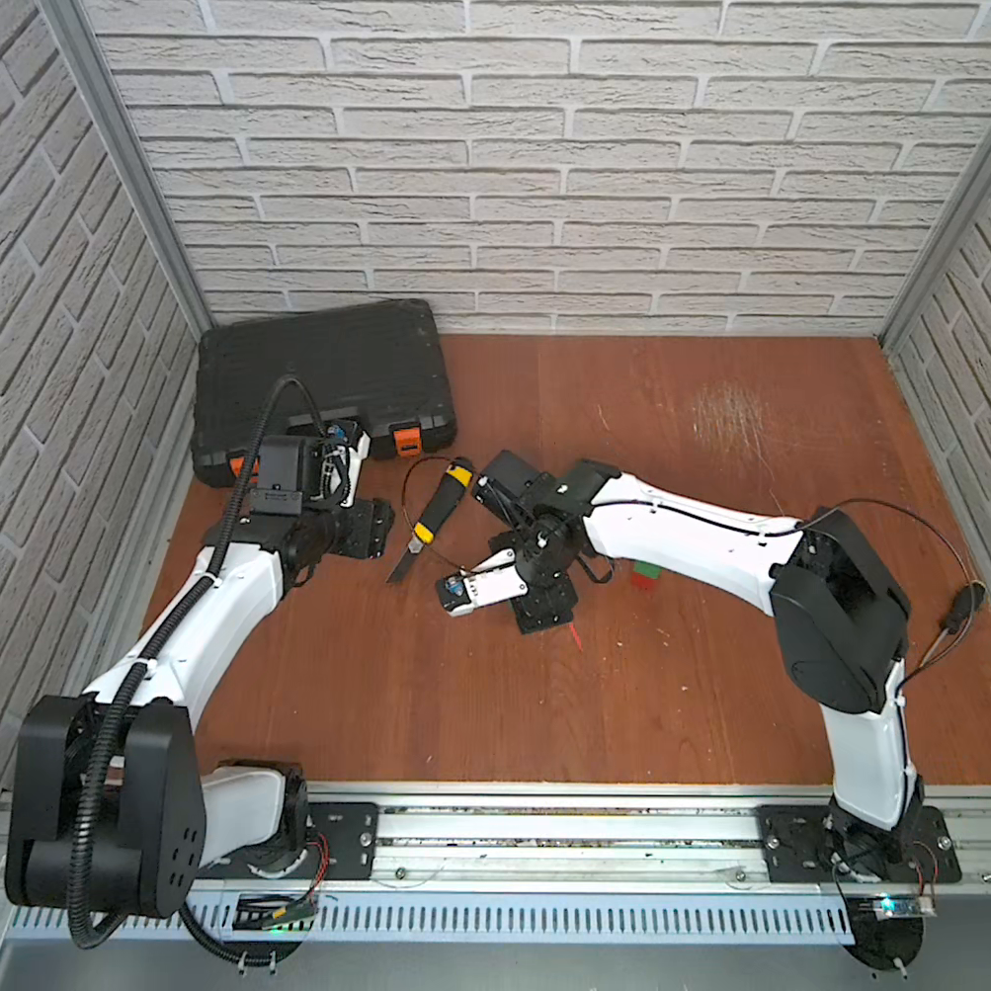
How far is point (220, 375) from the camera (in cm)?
108.0
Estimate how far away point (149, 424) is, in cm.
109.5
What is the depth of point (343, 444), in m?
0.796
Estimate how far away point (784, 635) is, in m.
0.513
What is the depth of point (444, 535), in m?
0.991
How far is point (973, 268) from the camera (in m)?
1.056
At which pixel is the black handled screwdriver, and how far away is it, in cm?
(972, 593), 91.0 cm
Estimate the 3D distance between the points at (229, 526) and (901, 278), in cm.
109.8
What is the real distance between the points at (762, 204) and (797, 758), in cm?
75.9
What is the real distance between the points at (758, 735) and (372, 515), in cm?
51.6
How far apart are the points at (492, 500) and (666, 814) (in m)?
0.404
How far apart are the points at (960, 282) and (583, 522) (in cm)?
83.1
